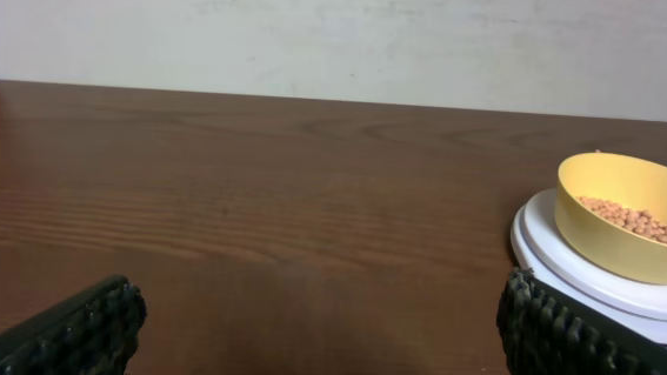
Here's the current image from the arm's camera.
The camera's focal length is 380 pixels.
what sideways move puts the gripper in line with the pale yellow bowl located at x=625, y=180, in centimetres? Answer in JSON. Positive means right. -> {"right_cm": 26.5}
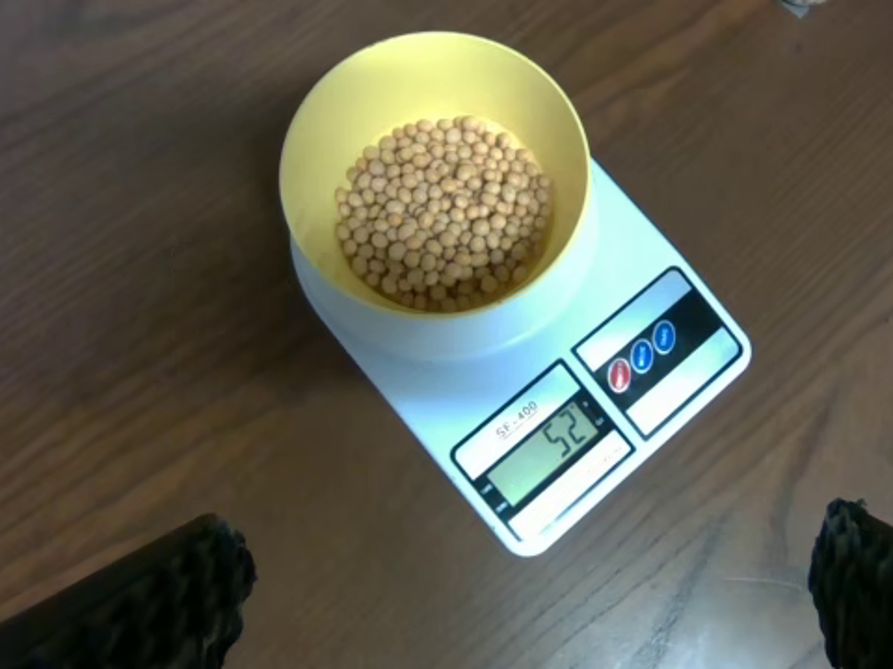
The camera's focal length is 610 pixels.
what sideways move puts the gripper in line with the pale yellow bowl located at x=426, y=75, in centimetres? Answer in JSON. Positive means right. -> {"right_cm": -4.5}
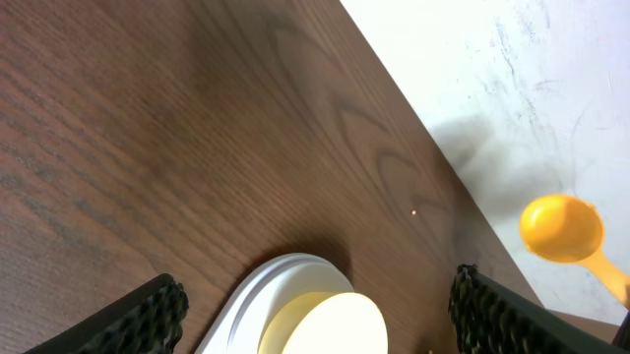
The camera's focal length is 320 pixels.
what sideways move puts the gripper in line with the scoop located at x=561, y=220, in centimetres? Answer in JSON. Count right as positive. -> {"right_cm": 22.9}
